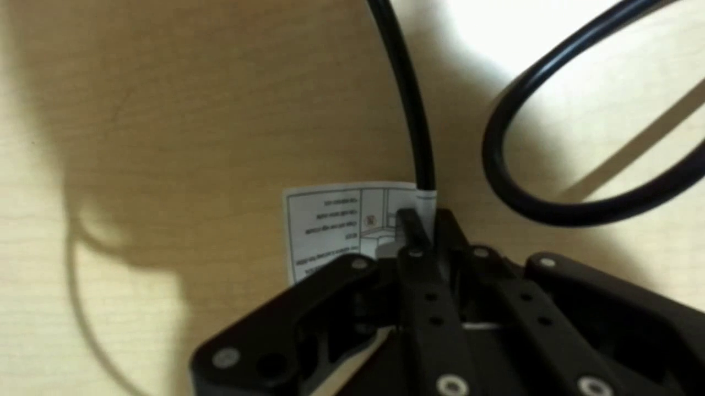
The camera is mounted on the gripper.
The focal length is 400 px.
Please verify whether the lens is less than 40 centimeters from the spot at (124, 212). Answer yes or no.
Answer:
yes
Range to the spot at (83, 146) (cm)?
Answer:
around 18.7 centimeters
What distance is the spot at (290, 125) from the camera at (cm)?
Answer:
around 17.4 centimeters
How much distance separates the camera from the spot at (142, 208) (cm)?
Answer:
around 18.8 centimeters
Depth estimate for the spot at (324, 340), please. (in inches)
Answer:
around 4.2 inches
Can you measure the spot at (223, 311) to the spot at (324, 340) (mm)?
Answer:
around 103 millimeters
